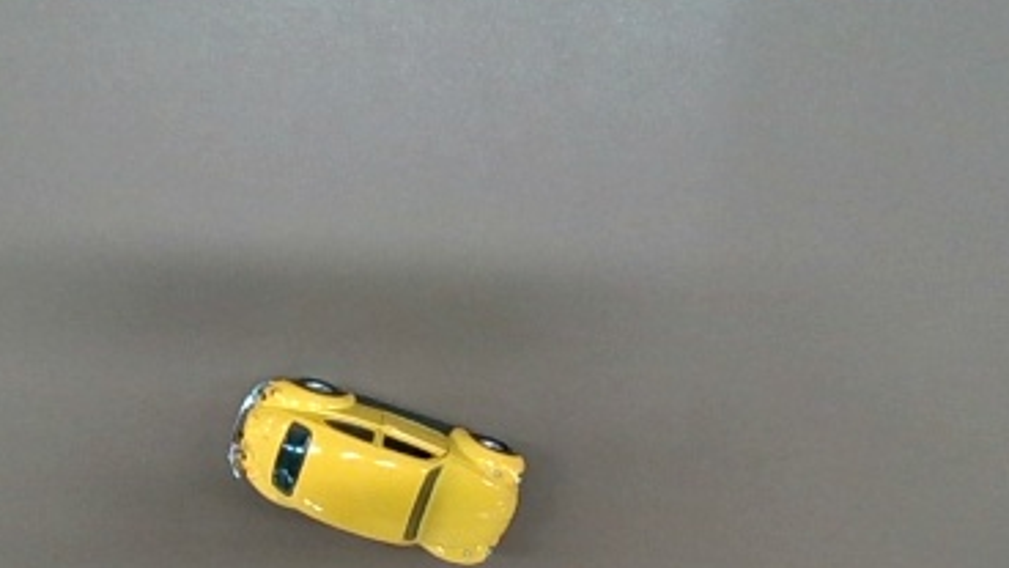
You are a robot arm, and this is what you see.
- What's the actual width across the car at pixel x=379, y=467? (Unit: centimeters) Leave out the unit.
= 4.6
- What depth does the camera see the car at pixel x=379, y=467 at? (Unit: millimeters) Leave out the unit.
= 374
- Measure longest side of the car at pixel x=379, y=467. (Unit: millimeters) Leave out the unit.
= 107
